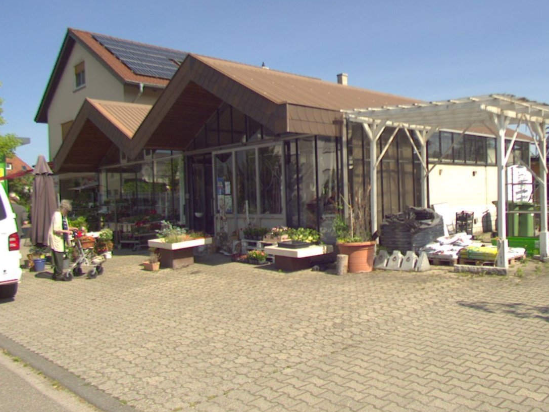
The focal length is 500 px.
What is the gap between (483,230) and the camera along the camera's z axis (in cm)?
1381

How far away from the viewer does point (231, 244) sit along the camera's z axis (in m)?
12.0

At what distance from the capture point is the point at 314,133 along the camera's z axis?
9455 millimetres

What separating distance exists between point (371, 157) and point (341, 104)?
1389 mm

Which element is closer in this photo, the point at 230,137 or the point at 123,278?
the point at 123,278

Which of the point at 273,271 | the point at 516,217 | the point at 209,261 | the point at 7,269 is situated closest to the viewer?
the point at 7,269

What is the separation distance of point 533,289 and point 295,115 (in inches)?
191

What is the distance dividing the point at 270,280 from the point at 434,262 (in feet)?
10.2

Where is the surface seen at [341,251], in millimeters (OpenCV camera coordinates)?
(1368, 894, 10174)

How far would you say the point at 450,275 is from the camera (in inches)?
331

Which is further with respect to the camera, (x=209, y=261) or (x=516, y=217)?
(x=516, y=217)

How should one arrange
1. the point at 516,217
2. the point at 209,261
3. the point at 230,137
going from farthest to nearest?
the point at 230,137 → the point at 516,217 → the point at 209,261

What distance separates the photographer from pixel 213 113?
1354cm

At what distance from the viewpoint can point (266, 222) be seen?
469 inches

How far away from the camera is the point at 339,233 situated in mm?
10395

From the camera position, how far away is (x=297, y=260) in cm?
970

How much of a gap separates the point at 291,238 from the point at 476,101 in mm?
4815

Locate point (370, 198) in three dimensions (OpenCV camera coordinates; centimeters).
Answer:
(217, -16, 1118)

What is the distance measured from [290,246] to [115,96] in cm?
1573

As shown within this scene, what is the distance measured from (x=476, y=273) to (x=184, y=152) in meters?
9.30

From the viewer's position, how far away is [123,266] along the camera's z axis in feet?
39.3

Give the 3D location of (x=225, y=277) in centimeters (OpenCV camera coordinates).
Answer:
(-94, 134, 993)

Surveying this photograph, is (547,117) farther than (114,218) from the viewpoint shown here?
No
